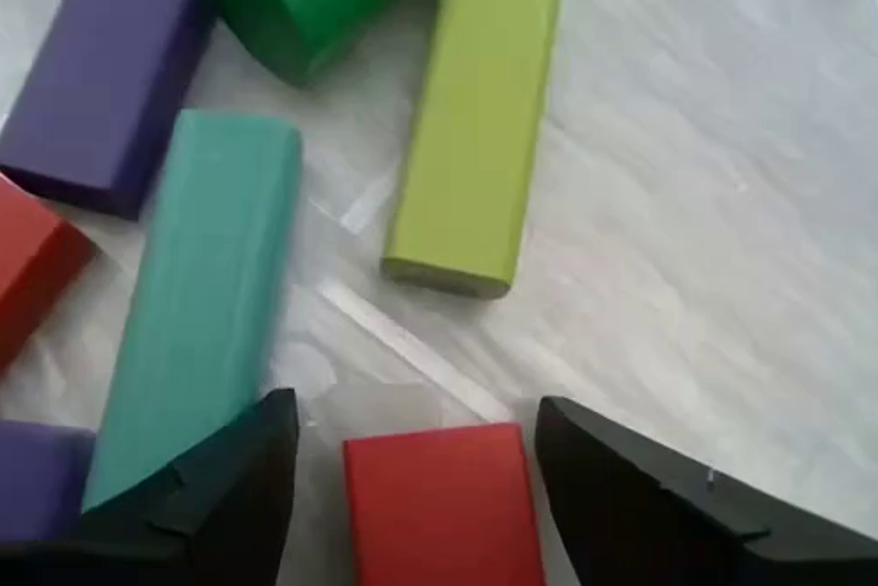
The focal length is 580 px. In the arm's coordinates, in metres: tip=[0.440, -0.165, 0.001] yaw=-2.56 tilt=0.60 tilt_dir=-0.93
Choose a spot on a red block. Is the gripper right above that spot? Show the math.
Red block: at (440, 535)
Going straight down, the gripper lands at: (419, 420)
Gap right in the image ≈ 0.003 m
Gap up in the image ≈ -0.020 m
Image right, in the arm's axes = (cos(yaw), sin(yaw)) = (cos(-2.56), sin(-2.56)) = (-0.836, -0.549)
Image up, in the arm's axes = (-sin(yaw), cos(yaw)) = (0.549, -0.836)
Move = gap right × image right + gap up × image up = 0.003 × (-0.836, -0.549) + (-0.020) × (0.549, -0.836) = (-0.013, 0.015) m
Target = tip + move = (0.440, -0.165) + (-0.013, 0.015) = (0.427, -0.150) m
Distance to move = √((-0.013)² + 0.015²) = 0.01985 m
Lined up (within 0.02 m)? 0.01985 < 0.02, so yes
